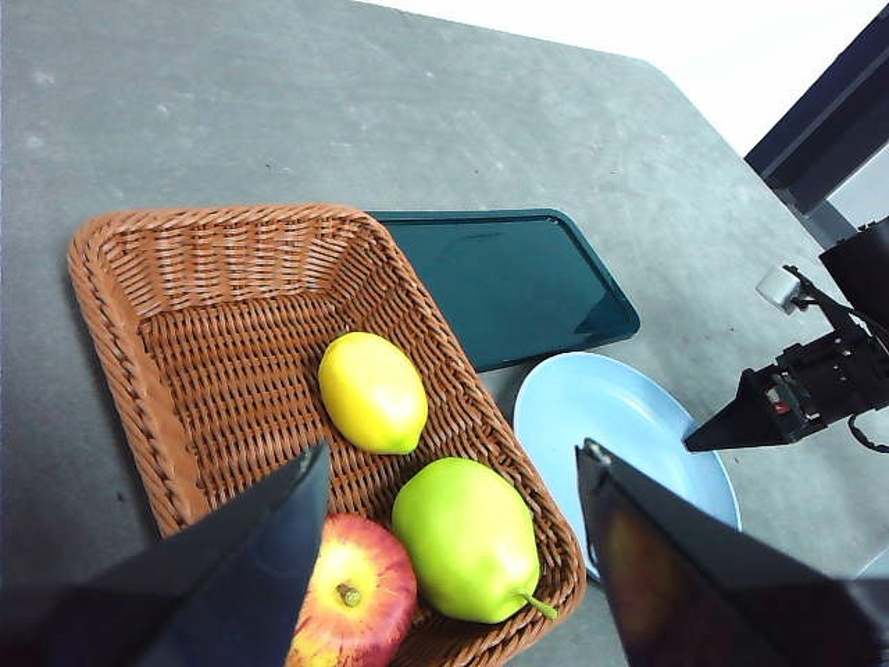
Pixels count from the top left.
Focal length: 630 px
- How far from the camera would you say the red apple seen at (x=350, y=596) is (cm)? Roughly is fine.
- ~27 centimetres
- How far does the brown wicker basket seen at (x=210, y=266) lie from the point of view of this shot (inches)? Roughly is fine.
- ~15 inches
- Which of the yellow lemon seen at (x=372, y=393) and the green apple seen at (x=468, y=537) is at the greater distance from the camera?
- the yellow lemon
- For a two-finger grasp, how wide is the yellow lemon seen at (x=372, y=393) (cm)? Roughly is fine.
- ~6 centimetres
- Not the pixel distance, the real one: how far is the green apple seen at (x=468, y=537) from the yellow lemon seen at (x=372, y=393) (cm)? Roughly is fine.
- ~9 centimetres
